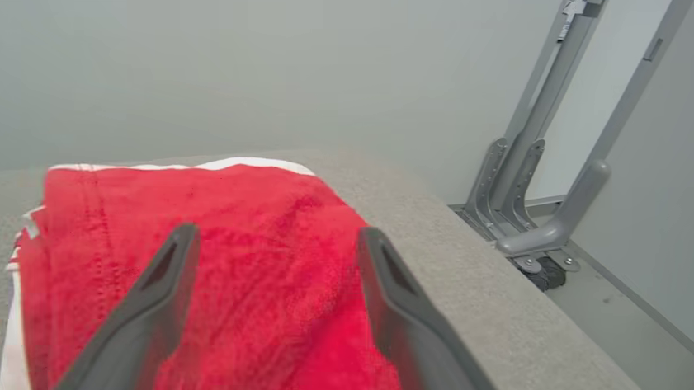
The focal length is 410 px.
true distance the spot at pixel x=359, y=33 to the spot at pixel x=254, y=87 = 7.2 inches
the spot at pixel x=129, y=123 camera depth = 22.8 inches
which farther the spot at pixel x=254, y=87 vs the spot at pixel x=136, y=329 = the spot at pixel x=254, y=87
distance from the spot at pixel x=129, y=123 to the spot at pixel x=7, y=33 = 7.3 inches
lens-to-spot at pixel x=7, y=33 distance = 17.8 inches
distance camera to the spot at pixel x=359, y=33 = 25.8 inches
